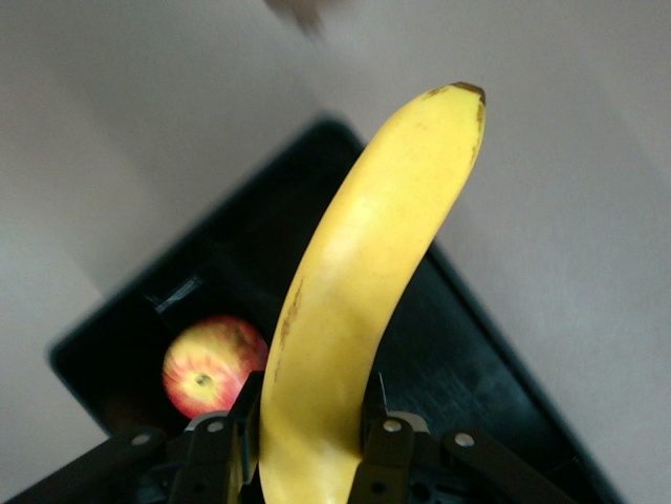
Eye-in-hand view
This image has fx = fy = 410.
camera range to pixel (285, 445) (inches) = 5
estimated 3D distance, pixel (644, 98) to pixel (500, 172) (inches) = 4
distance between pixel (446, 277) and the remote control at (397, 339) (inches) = Not in frame.
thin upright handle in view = No.
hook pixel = Not in view.
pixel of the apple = (213, 365)
